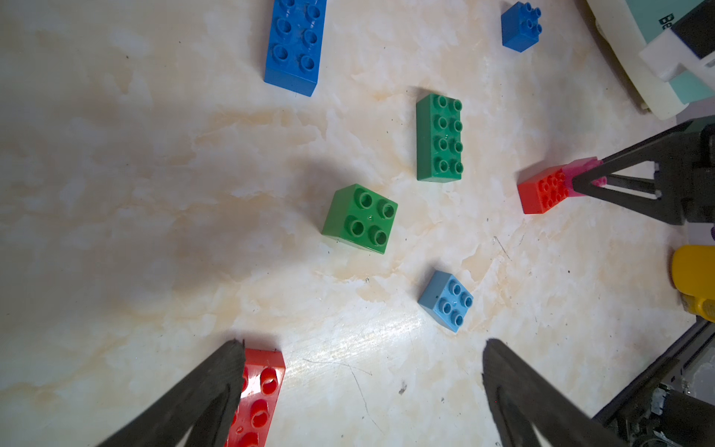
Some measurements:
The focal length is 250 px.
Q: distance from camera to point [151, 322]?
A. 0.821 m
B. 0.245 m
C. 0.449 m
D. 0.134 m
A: D. 0.134 m
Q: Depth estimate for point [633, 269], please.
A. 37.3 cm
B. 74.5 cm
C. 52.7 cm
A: A. 37.3 cm
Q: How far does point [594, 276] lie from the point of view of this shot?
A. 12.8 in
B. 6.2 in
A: A. 12.8 in
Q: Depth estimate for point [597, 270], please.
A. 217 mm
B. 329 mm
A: B. 329 mm
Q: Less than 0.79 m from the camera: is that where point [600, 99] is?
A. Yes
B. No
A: A. Yes
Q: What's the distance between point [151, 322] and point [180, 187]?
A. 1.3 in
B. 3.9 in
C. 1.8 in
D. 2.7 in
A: D. 2.7 in
